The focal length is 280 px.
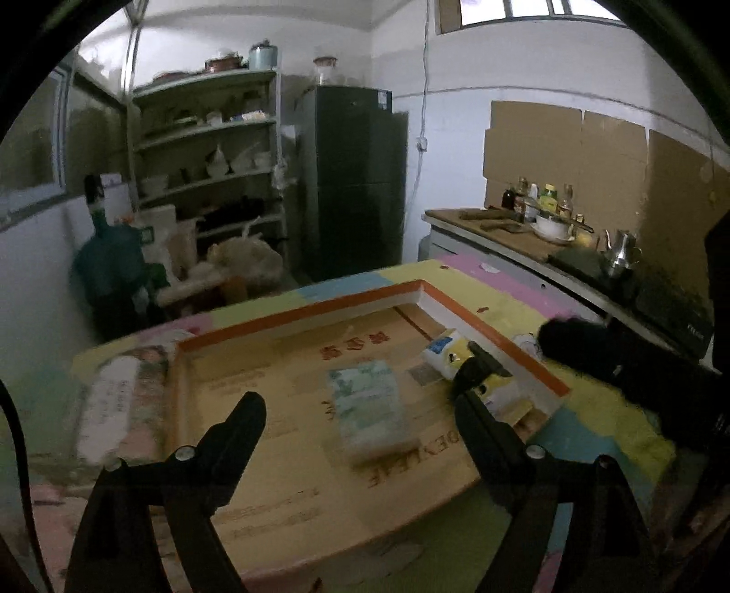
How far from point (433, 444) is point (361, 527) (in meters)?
0.083

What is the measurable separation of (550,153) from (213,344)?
1.498m

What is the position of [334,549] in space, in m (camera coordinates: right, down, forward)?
(-0.017, 0.138, 0.124)

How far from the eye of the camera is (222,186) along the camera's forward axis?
1.628 meters

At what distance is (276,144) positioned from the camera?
1.482m

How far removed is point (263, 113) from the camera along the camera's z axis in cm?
139.4

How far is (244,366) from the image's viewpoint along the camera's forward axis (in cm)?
25.7

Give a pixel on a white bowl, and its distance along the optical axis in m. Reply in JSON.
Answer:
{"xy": [555, 226], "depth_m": 0.825}

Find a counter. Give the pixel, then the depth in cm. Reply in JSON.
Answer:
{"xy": [511, 239], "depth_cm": 85.7}

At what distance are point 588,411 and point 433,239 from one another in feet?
3.567

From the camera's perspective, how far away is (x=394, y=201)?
197.2cm

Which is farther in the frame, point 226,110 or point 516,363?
point 226,110

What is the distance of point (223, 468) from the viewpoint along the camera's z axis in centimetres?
6.8

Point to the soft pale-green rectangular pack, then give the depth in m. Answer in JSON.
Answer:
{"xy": [367, 404], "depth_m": 0.191}

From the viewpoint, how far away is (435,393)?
0.760 feet

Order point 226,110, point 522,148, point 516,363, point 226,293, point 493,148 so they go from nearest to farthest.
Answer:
point 516,363 → point 226,293 → point 522,148 → point 493,148 → point 226,110

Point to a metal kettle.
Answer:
(621, 251)

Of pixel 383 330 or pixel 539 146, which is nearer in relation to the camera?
pixel 383 330

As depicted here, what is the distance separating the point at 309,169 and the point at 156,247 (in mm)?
1135

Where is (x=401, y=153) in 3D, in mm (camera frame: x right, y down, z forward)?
(285, -1197, 1777)

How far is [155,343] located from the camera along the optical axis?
0.942ft

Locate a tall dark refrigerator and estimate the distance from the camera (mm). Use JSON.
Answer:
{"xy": [354, 183], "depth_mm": 1724}
